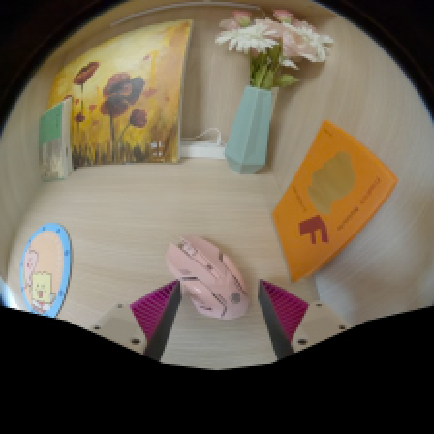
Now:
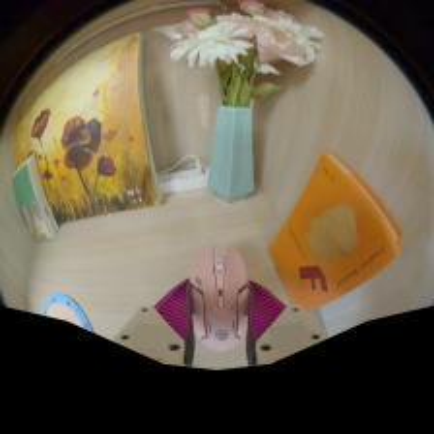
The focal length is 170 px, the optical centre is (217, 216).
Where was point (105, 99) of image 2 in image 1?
[153, 64]
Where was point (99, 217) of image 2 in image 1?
[116, 166]
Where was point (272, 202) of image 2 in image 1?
[280, 181]
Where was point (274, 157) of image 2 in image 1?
[287, 139]
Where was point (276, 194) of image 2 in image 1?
[284, 172]
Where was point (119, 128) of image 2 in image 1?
[159, 88]
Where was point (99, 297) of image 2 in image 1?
[93, 226]
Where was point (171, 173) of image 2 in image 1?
[193, 141]
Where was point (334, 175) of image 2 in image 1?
[332, 132]
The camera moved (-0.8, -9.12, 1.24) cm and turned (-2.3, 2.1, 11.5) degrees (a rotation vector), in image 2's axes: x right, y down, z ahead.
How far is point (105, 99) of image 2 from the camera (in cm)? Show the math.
In image 1: (153, 64)
Lens distortion: too large to triangulate
Estimated depth ≈ 19.2 cm
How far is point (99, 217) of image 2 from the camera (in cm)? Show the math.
In image 1: (116, 166)
Lens distortion: too large to triangulate
Estimated depth ≈ 33.6 cm
